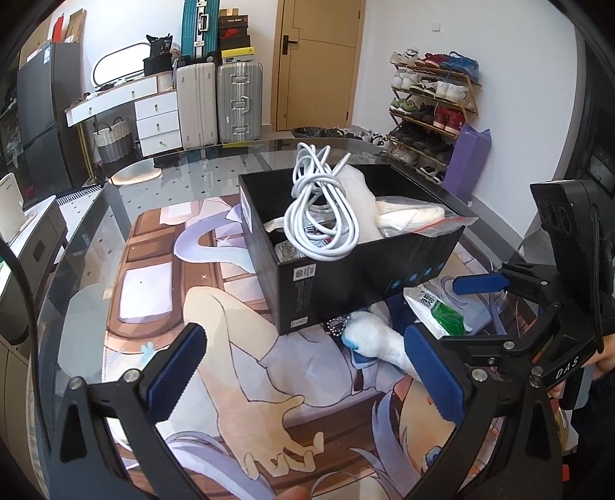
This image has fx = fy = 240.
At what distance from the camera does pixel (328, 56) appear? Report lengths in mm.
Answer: 1776 mm
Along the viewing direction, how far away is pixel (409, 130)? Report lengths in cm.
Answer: 155.5 cm
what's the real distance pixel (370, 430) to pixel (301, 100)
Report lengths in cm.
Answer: 259.6 cm
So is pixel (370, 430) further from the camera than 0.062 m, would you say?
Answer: yes
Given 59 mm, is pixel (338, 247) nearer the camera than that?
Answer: no
